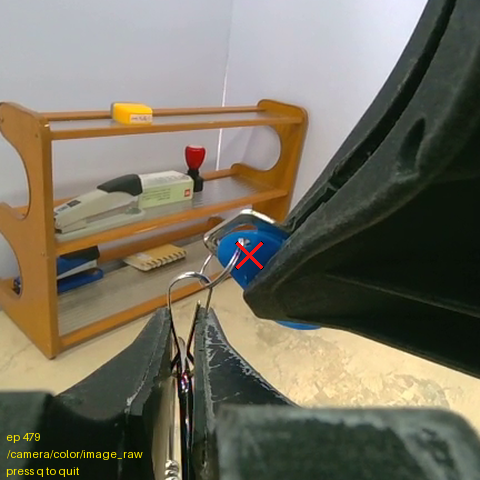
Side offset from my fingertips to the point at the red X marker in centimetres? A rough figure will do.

2 right

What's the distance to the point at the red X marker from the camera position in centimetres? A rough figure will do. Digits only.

12

